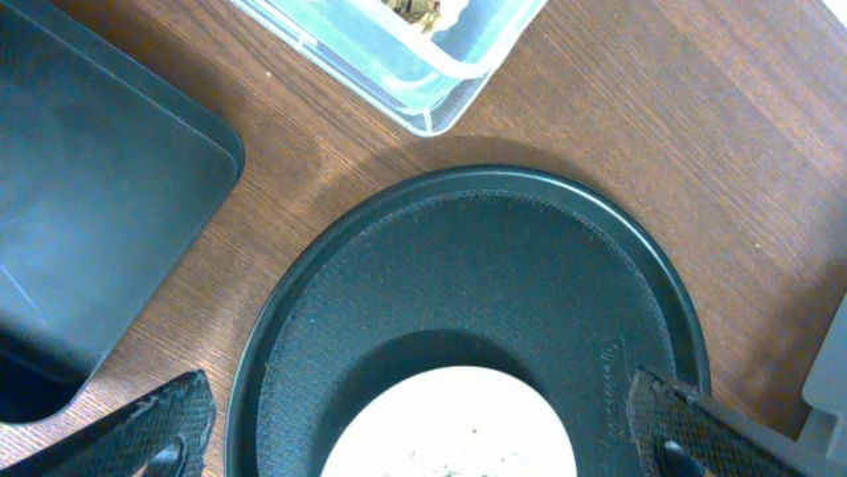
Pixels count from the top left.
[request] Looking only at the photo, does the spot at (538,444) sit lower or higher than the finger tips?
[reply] lower
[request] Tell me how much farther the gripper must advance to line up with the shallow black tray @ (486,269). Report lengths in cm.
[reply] 20.7 centimeters
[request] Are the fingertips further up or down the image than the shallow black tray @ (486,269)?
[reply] down
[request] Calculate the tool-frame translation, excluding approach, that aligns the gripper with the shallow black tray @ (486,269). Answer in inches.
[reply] right 1.8 inches, down 3.5 inches
